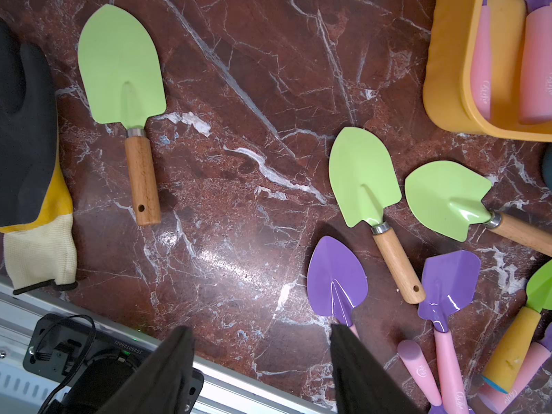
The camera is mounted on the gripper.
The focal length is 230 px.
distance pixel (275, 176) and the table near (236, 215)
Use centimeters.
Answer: It's about 5.9 centimeters.
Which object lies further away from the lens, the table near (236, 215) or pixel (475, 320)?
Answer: My answer is pixel (475, 320).
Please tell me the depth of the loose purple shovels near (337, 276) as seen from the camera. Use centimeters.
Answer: I'd estimate 27.7 centimeters.
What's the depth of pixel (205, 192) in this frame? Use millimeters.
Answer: Estimated at 247 millimeters.
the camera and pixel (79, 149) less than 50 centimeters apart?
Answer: Yep
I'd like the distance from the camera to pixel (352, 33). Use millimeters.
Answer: Its depth is about 238 millimeters.
